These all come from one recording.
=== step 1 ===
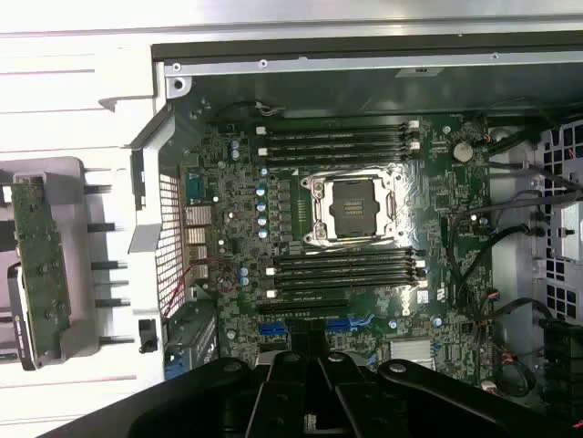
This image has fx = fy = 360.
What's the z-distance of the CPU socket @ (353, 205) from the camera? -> 36 centimetres
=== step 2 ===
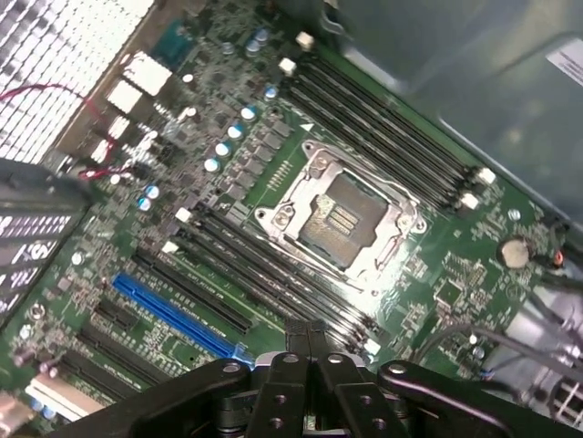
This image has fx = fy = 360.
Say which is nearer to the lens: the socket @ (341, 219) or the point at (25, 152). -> the point at (25, 152)
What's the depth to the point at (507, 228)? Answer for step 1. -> 38 centimetres
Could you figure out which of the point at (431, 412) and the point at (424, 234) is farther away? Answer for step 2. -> the point at (424, 234)
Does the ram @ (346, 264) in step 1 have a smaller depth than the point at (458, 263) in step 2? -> no
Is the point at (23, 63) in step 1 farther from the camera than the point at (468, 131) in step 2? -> yes
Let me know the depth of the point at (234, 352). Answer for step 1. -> 37 centimetres
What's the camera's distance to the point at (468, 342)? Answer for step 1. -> 37 centimetres
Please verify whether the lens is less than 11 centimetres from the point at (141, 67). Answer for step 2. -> no
